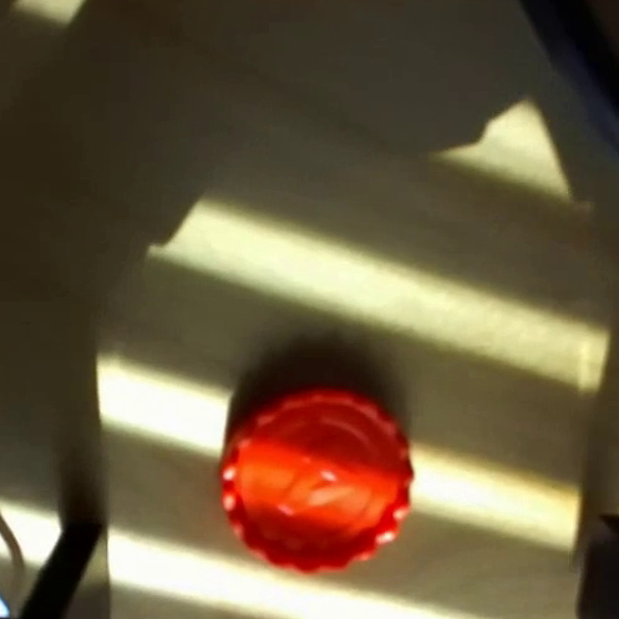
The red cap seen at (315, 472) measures 3.0 centimetres across.
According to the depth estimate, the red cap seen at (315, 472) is 14.6 centimetres from the camera.
